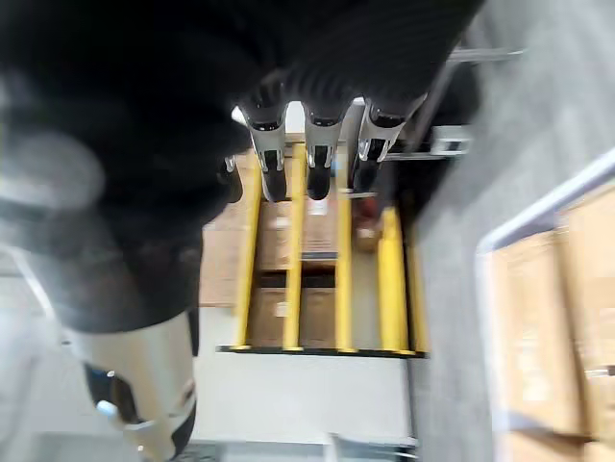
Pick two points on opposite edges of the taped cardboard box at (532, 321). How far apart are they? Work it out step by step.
Real size ≈ 26.3 cm
Endpoints: (522, 240), (545, 426)
Size in the image = √((545 − 522)² + (426 − 240)²) = 187 px
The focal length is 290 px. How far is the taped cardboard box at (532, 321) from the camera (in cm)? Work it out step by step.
Depth = focal length × real size / size in the image = 290 × 26.3 / 187 = 40.8 cm
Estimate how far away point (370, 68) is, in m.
0.060
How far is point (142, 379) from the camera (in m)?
0.087
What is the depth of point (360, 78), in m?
0.064
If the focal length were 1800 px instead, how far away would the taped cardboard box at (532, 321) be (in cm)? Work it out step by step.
Depth = focal length × real size / size in the image = 1800 × 26.3 / 187 = 253.2 cm
